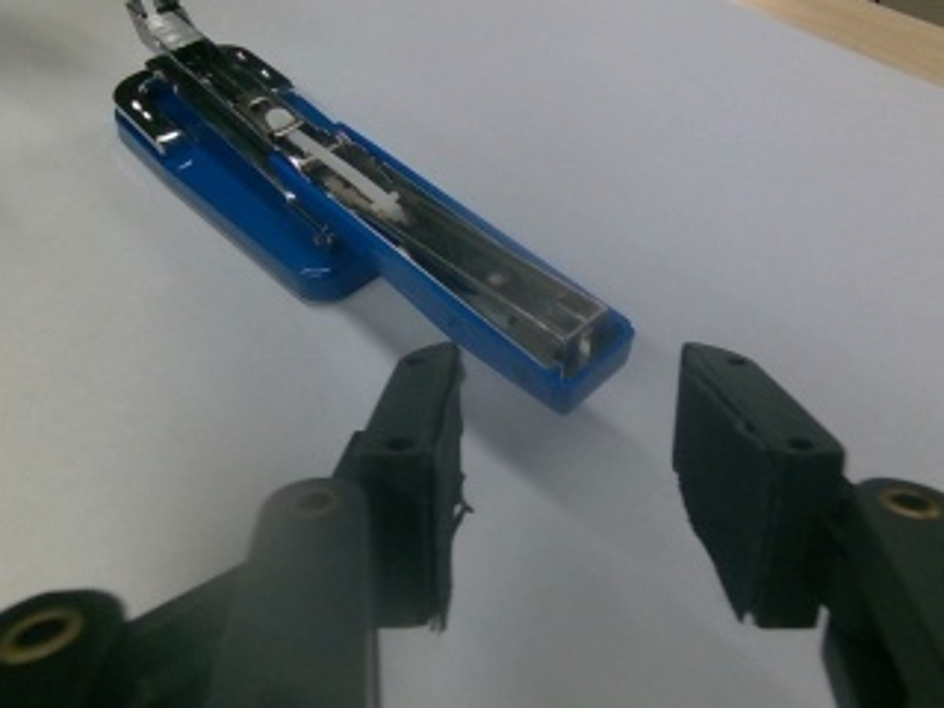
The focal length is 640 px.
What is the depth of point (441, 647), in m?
0.13
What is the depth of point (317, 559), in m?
0.06
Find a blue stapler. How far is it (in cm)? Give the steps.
Position in the image: (317, 199)
Edges: (297, 294), (394, 156)
Size in the image = sqrt((394 - 297)^2 + (294 - 156)^2) = 169 px
True size ≈ 4.8 cm
Depth = focal length * true size / size in the image = 640 * 4.8 / 169 = 18.2 cm
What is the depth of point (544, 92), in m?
0.26
